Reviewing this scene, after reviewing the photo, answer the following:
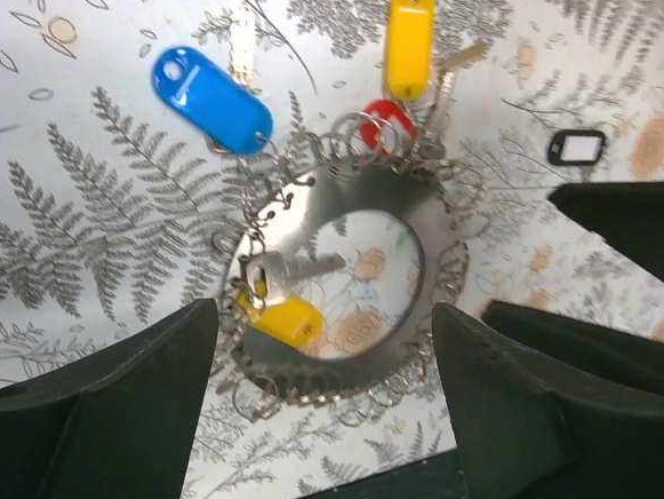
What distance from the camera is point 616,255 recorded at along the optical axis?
1.143ft

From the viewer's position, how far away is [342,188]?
0.210 m

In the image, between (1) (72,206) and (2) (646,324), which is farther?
(2) (646,324)

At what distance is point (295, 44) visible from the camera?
6.99 inches

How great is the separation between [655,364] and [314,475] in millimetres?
205

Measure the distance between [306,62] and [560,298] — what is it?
25.9 centimetres

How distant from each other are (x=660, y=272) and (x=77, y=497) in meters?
0.235

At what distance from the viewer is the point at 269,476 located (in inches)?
10.02

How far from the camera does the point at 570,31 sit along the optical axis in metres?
0.244

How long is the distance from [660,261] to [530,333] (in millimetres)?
90

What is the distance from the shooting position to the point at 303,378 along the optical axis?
23.9 centimetres

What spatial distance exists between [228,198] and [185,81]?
4.8 centimetres

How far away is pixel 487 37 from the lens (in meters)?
0.219

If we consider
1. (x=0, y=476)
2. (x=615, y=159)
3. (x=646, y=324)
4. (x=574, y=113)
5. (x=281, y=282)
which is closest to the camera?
(x=0, y=476)

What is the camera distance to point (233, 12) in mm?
163

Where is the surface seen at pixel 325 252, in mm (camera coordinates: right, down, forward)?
(-3, 1, 219)

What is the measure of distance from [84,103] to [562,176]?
266mm

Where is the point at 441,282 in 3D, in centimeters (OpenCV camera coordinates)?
(6.4, 1.9, 26.5)

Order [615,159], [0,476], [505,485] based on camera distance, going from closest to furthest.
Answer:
[0,476] → [505,485] → [615,159]

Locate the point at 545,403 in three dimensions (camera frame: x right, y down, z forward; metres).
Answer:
(0.035, 0.025, 0.072)

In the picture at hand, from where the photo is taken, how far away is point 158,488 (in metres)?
0.101

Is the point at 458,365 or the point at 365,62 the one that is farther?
the point at 365,62
